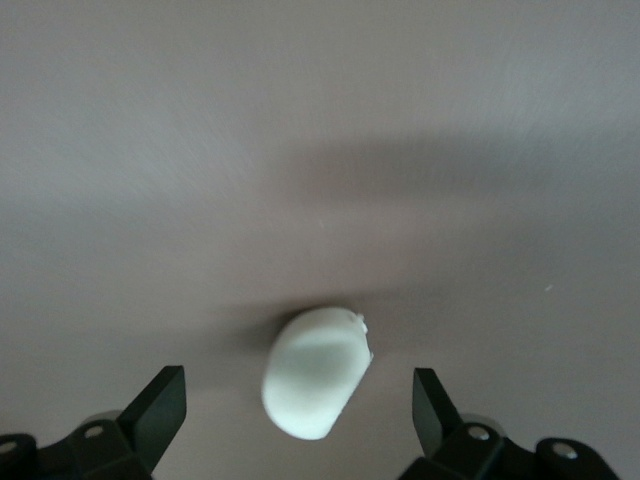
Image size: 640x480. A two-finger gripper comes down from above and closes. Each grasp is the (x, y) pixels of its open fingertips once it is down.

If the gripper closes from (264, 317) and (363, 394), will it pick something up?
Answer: Yes

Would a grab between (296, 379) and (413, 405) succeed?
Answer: No

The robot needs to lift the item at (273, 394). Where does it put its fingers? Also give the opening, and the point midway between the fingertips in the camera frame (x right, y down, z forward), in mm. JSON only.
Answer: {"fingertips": [[259, 327], [363, 386]], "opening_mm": 68, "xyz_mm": [-6, 63, 214]}

